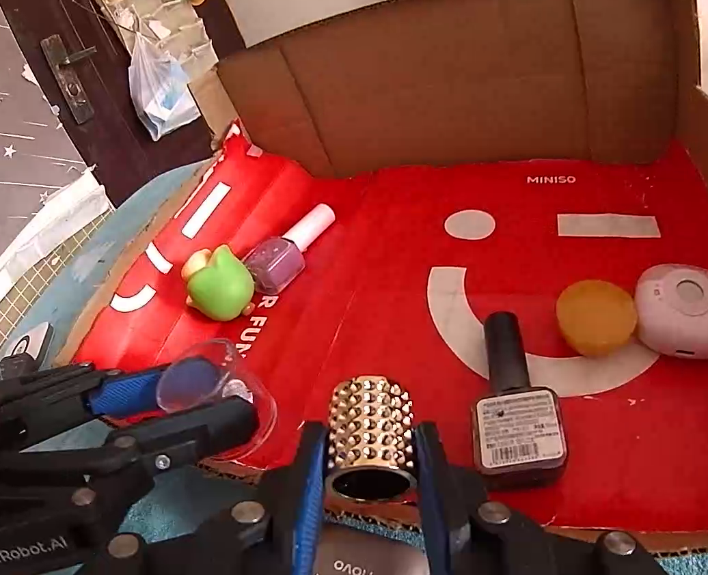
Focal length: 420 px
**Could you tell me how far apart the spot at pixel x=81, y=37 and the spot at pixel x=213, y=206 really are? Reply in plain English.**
From the spot at pixel x=81, y=37 to the spot at pixel x=213, y=206 it is 0.925 m.

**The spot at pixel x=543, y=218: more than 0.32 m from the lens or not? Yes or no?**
No

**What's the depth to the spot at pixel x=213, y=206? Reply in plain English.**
As far as I can tell, the spot at pixel x=213, y=206 is 0.317 m from the camera.

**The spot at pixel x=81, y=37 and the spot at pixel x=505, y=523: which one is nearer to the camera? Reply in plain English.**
In the depth comparison of the spot at pixel x=81, y=37 and the spot at pixel x=505, y=523, the closer one is the spot at pixel x=505, y=523.

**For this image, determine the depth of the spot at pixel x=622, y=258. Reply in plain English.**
The image puts the spot at pixel x=622, y=258 at a depth of 0.196 m.

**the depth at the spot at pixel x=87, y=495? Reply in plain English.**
From where the picture was taken, the spot at pixel x=87, y=495 is about 0.082 m away.

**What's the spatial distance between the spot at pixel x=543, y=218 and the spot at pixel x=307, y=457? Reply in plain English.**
From the spot at pixel x=543, y=218 to the spot at pixel x=307, y=457 it is 0.211 m.

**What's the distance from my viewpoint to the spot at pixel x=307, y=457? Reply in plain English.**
Measured from the camera, the spot at pixel x=307, y=457 is 0.097 m away.

